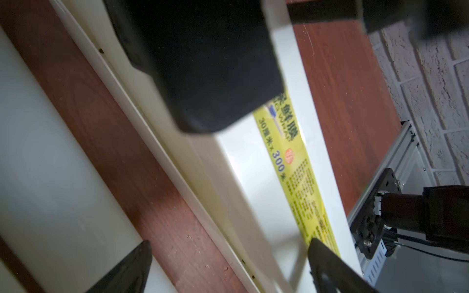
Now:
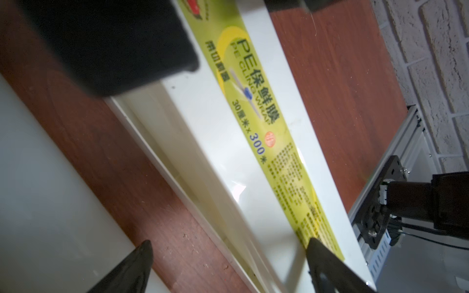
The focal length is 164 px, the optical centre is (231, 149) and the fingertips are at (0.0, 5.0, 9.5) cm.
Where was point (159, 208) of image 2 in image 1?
[165, 209]
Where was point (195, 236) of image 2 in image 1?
[198, 238]
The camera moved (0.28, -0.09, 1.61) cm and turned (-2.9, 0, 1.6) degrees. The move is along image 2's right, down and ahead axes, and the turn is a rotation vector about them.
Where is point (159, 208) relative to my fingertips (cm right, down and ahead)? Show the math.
In image 1: (165, 209)
Lens distortion: small
Corrected for the turn = (165, 209) rotated by (2.9, 0, -1.6) degrees = (168, 202)
Disparity in x = 168 - 159 = 9 px, too small to triangulate
Depth ~ 15.3 cm
Right of the camera ~ -6.7 cm
Down from the camera ~ 5.2 cm
Offset = (right, down, depth) - fingertips = (-6.7, 5.2, 15.3) - (0.0, 5.0, 9.5) = (-6.7, 0.2, 5.8) cm
Would closing now pinch that exact spot? no
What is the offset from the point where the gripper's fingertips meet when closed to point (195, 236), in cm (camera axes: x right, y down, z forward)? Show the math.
In image 1: (198, 238)
Lens distortion: small
Corrected for the turn = (198, 238) rotated by (2.9, 0, -1.6) degrees = (201, 228)
Disparity in y = 228 - 236 = -8 px, too small to triangulate
Depth ~ 16.4 cm
Right of the camera ~ -3.6 cm
Down from the camera ~ 8.2 cm
Offset = (right, down, depth) - fingertips = (-3.6, 8.2, 16.4) - (0.0, 5.0, 9.5) = (-3.6, 3.2, 6.9) cm
Would closing now pinch that exact spot? no
